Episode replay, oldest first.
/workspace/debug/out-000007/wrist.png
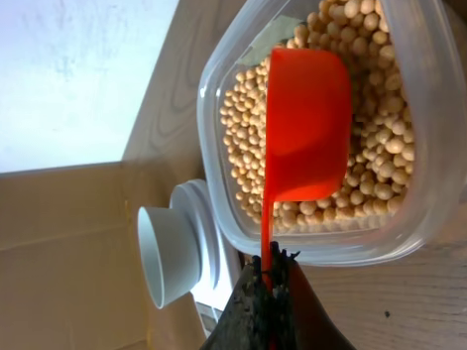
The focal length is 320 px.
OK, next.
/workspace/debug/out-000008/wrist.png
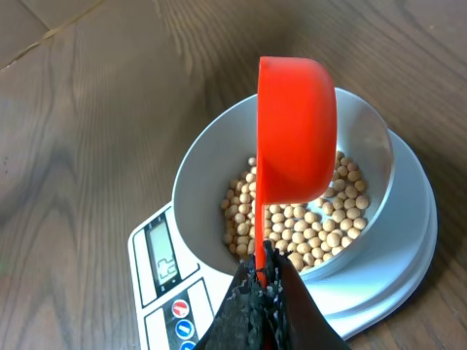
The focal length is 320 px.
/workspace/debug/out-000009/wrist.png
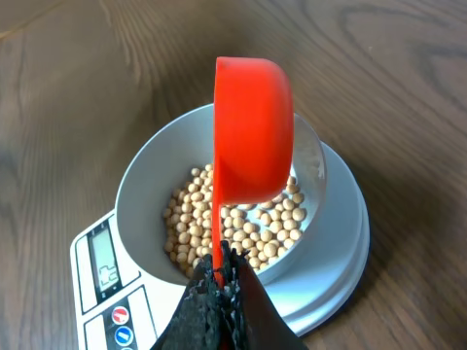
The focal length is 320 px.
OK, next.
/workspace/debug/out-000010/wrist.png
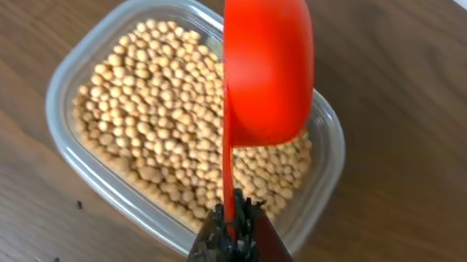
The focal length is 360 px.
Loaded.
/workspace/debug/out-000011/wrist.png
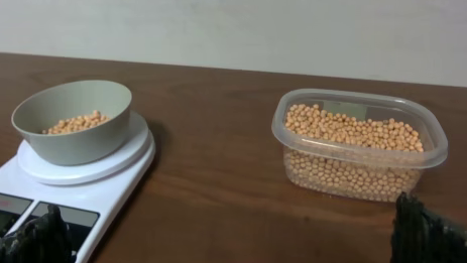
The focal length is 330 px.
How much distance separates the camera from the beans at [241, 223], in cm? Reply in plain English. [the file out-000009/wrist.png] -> Somewhere near 19.3 cm.
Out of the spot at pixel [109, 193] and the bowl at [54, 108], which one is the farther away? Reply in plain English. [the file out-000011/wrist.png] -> My answer is the bowl at [54, 108].
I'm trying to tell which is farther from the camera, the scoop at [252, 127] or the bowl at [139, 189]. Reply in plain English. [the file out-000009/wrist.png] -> The bowl sits farther back.
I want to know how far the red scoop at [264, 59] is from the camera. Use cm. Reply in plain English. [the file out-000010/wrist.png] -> About 10.0 cm.
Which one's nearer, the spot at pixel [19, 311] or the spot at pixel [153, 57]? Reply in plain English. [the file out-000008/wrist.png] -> The spot at pixel [19, 311] sits closer.
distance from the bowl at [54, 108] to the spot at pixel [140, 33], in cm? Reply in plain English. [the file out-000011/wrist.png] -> About 30.9 cm, straight-line.
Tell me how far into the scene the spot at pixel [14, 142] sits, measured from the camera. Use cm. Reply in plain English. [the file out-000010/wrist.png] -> Roughly 23.8 cm from the viewpoint.
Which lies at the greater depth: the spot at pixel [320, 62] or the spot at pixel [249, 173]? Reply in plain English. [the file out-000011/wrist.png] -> The spot at pixel [320, 62] is the farther one.
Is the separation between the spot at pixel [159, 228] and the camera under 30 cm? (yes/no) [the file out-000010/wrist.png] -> yes
